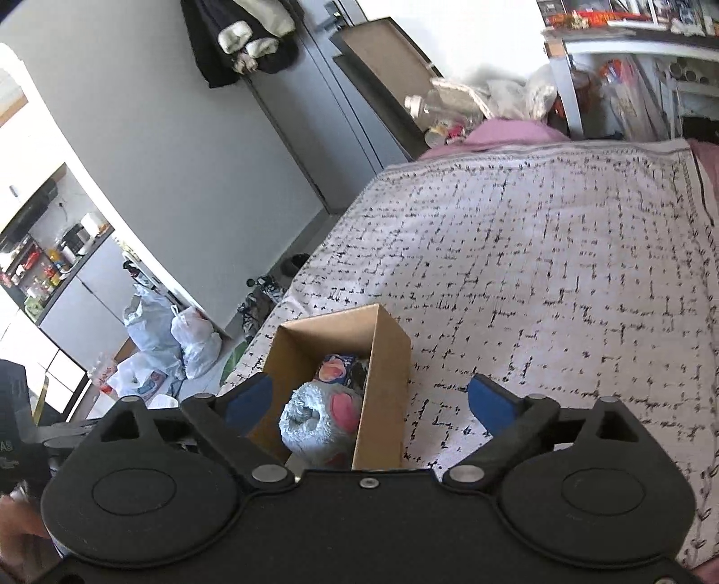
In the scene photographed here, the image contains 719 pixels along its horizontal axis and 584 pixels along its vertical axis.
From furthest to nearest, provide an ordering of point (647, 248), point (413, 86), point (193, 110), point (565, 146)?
point (193, 110)
point (413, 86)
point (565, 146)
point (647, 248)

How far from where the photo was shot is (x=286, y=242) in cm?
173.1

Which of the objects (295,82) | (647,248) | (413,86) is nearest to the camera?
(647,248)

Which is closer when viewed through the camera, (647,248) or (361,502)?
(361,502)

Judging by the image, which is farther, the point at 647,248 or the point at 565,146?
the point at 565,146

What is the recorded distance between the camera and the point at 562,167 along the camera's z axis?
509mm

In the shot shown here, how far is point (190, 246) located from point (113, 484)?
4.916 ft

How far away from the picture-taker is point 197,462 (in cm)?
5.5

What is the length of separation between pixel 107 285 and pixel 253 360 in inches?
85.55

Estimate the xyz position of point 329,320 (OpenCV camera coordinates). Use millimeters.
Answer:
(-48, 29, 405)

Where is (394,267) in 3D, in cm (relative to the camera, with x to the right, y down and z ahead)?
(4.3, -4.9, 55.9)

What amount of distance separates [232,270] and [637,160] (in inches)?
61.64

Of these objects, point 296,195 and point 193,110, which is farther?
point 296,195

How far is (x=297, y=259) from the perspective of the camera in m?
1.569

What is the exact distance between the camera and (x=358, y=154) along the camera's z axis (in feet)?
4.920

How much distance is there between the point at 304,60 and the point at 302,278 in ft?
3.726

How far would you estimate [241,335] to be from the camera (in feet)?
4.905

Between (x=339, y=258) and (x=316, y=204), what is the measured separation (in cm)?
131.2

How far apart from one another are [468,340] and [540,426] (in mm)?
327

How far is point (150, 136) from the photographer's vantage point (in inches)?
42.28

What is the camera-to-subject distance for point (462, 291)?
44.0 cm

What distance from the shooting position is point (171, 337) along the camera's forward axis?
1.397 meters

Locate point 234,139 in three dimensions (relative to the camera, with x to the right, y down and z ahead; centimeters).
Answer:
(-64.9, -76.1, 140.6)
